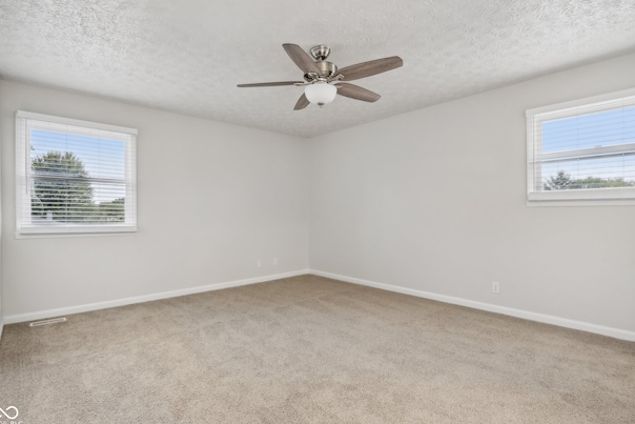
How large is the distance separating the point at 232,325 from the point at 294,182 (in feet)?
10.6

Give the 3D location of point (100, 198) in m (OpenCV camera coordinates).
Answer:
(-2.71, -0.17, 4.03)

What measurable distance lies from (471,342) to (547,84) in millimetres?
2771

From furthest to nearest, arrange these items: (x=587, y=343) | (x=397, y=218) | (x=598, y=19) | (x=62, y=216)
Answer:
(x=397, y=218)
(x=62, y=216)
(x=587, y=343)
(x=598, y=19)

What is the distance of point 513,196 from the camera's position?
3746mm

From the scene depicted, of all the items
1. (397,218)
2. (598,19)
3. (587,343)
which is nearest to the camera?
(598,19)

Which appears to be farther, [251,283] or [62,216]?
[251,283]

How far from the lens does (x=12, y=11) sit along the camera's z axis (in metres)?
2.23

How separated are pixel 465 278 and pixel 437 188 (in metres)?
1.20

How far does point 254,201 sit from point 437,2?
13.2 feet

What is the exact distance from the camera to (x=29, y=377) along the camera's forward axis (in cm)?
233

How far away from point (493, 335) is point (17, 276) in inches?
196

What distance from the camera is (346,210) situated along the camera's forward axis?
5636 mm

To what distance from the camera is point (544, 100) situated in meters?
3.51

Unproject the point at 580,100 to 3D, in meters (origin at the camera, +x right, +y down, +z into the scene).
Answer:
(2.59, -1.09, 3.27)

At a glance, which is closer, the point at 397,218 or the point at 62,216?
the point at 62,216

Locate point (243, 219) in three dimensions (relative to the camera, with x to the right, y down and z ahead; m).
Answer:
(-1.23, 0.12, 5.39)

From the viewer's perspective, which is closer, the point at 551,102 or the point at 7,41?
the point at 7,41

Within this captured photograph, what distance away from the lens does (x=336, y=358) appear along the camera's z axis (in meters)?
2.70

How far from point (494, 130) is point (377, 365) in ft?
9.81

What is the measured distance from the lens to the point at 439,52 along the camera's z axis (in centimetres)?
293

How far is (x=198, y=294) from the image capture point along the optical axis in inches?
186

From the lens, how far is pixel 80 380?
2306 millimetres
